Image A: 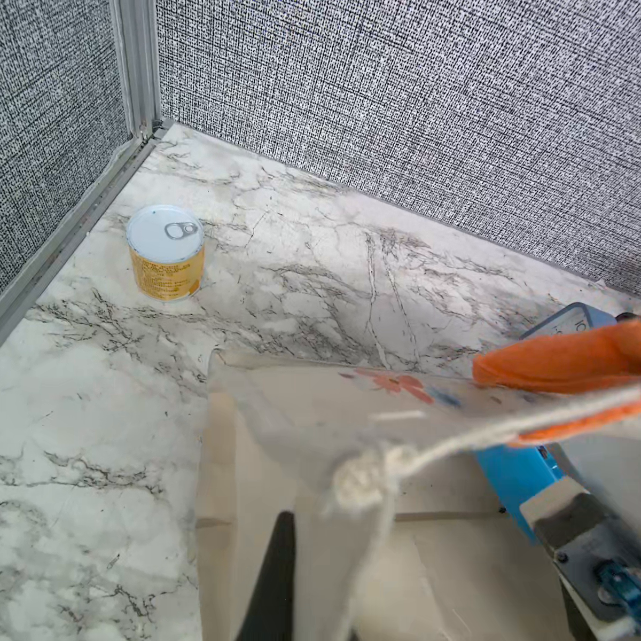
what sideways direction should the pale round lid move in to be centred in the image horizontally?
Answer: right
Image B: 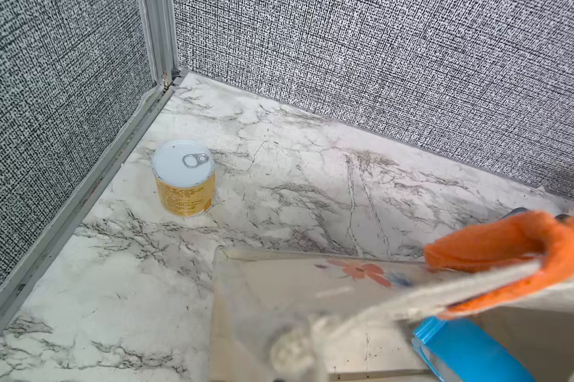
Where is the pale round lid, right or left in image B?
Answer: left
